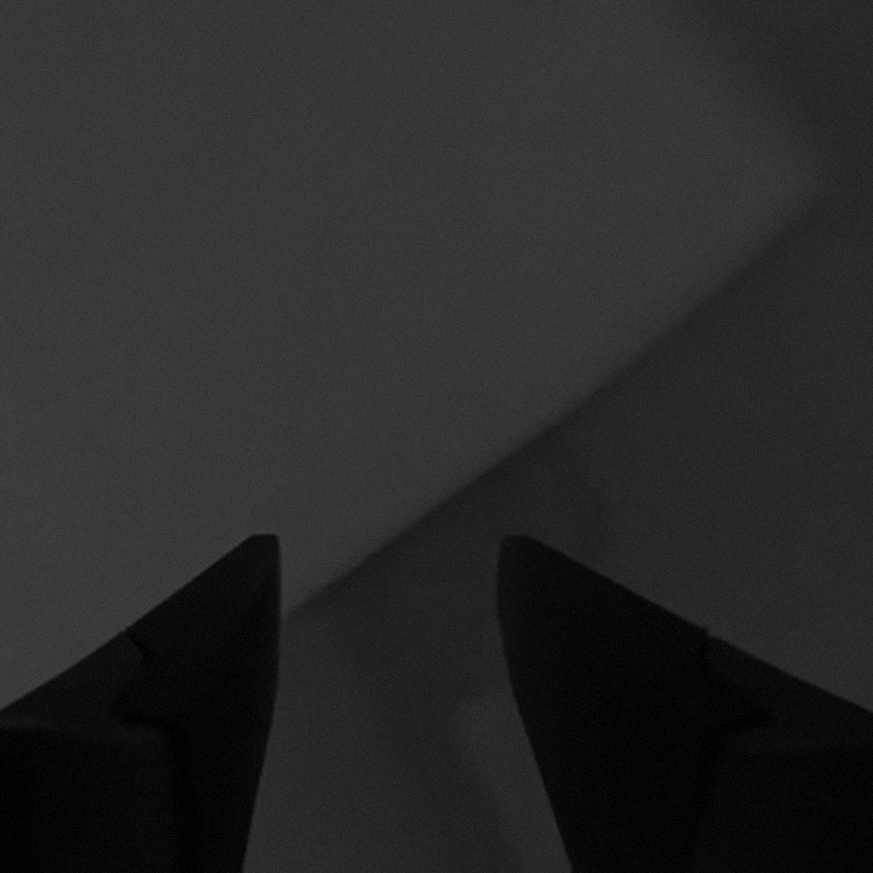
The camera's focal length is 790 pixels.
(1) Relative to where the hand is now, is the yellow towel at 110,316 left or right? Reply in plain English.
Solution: My answer: left.
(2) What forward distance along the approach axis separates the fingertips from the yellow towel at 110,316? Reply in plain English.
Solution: The yellow towel at 110,316 is 7.4 centimeters ahead.
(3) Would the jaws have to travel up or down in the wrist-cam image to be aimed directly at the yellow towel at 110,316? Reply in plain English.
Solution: In the picture, up.
